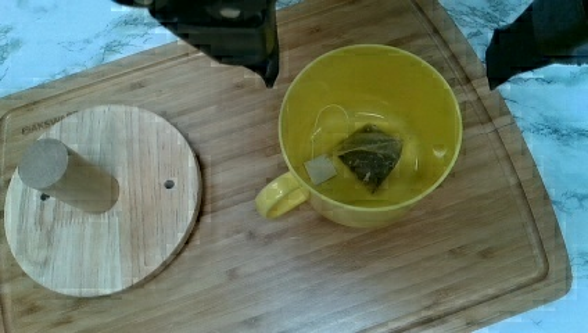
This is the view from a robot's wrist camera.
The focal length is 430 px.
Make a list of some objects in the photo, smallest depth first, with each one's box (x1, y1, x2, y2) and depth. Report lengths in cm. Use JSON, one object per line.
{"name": "round wooden lid", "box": [6, 105, 201, 297], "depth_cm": 29.8}
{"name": "wooden cutting board", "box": [0, 0, 571, 333], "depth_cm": 30.6}
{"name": "yellow mug", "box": [255, 44, 463, 228], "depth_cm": 31.1}
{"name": "tea bag", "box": [334, 123, 402, 193], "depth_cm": 32.0}

